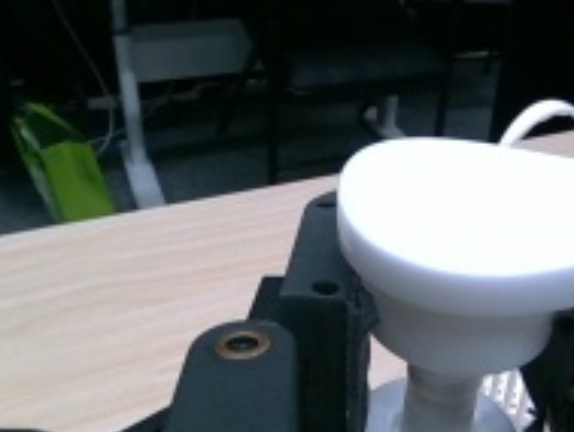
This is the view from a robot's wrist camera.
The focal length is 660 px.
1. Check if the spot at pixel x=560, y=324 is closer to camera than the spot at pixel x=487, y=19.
yes
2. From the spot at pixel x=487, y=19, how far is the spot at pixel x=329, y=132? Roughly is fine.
roughly 88 cm
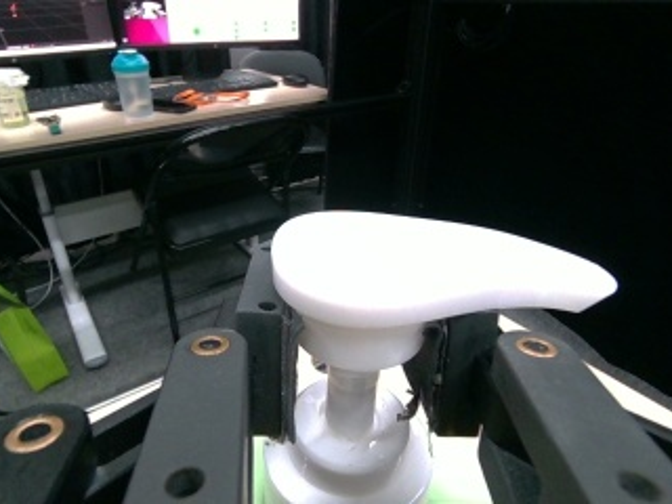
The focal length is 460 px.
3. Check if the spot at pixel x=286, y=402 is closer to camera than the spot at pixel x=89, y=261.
yes
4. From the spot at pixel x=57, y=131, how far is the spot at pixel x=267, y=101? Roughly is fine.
roughly 56 cm
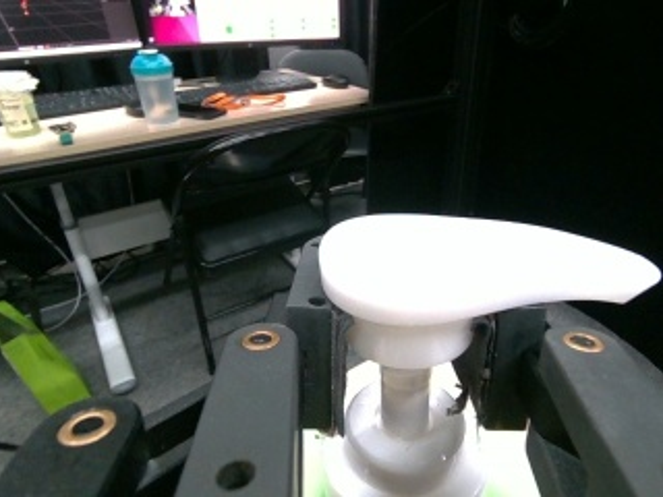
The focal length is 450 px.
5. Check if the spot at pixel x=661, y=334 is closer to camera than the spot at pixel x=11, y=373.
yes
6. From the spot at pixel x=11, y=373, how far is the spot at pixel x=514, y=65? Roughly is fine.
roughly 174 cm
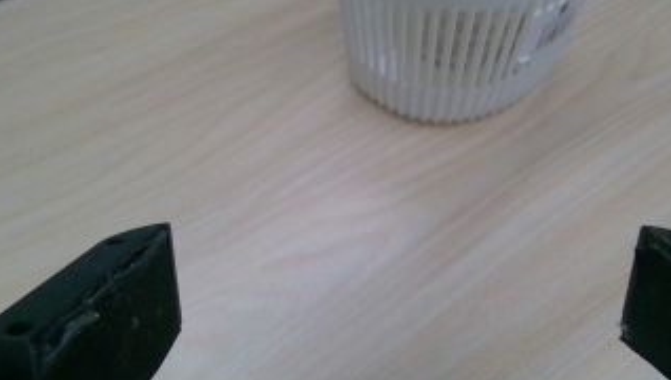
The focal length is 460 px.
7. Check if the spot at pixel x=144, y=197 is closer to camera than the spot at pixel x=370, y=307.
no
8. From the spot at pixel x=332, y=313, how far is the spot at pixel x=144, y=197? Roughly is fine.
roughly 13 cm
